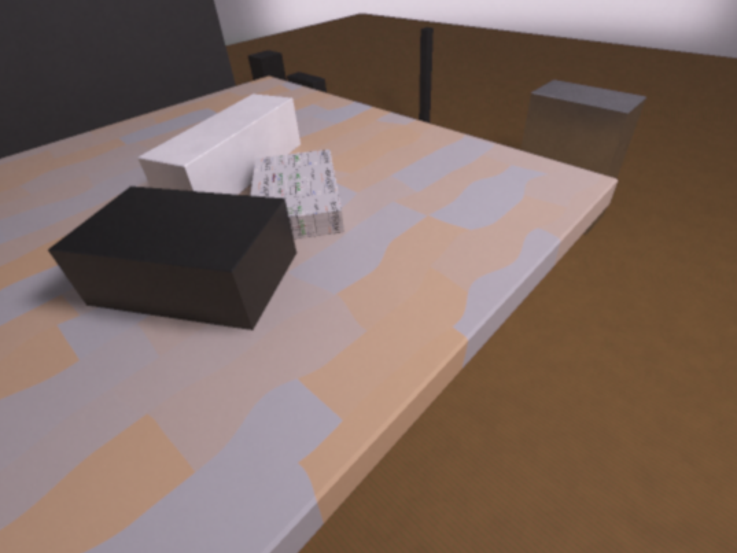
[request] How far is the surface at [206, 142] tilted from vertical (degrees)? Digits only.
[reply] 89
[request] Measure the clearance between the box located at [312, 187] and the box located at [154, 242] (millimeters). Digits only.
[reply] 4
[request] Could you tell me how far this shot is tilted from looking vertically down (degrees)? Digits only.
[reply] 47
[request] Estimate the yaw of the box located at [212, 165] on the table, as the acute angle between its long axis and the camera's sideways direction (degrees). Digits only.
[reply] 66
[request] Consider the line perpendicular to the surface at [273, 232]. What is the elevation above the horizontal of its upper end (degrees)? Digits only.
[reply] 0
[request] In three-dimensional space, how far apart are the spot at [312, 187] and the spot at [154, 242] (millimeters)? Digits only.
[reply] 140
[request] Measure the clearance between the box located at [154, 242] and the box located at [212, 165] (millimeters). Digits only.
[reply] 30
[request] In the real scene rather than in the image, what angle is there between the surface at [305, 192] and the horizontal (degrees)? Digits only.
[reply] 0
